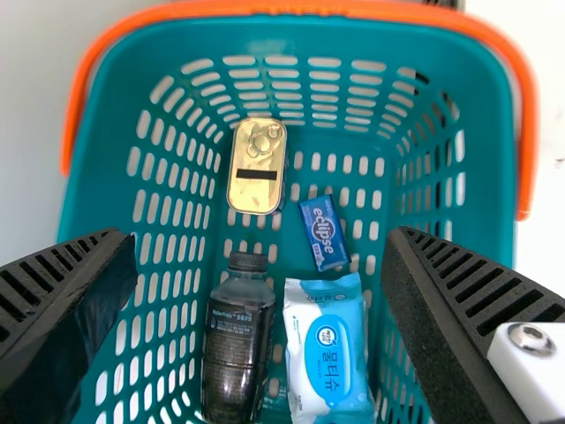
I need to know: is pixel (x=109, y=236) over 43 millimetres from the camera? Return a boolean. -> True
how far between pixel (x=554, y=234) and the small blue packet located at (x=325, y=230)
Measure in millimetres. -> approx 192 millimetres
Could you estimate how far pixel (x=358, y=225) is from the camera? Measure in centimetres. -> Roughly 38.3 centimetres from the viewpoint.
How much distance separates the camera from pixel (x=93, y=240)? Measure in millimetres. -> I'd say 105 millimetres.
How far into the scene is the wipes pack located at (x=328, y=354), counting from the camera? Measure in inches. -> About 12.6 inches.
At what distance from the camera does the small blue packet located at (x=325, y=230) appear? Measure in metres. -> About 0.363 metres.
